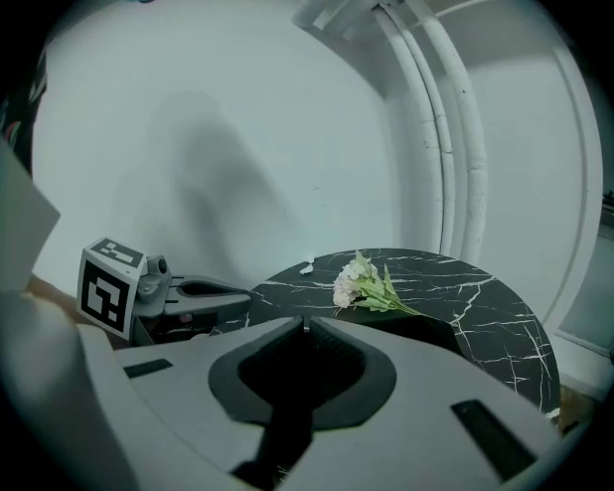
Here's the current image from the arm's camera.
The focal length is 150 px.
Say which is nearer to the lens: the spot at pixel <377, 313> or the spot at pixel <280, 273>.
spot at pixel <377, 313>
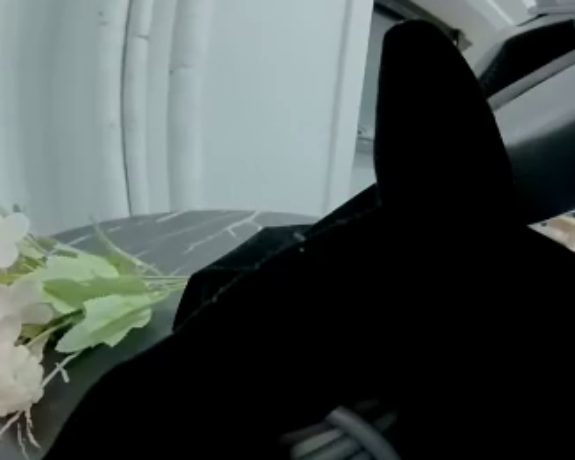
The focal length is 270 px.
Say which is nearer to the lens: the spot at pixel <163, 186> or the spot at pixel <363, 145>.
spot at pixel <163, 186>
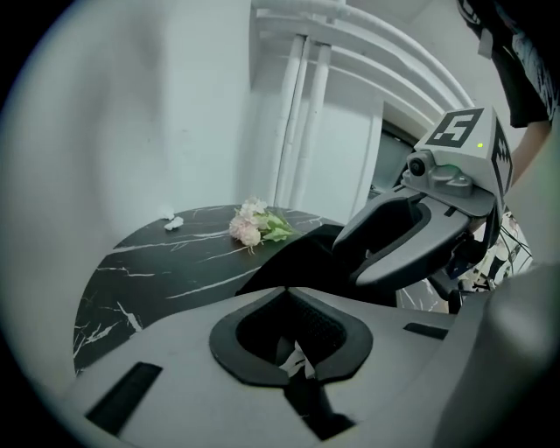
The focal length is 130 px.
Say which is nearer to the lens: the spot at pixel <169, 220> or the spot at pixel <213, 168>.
spot at pixel <169, 220>
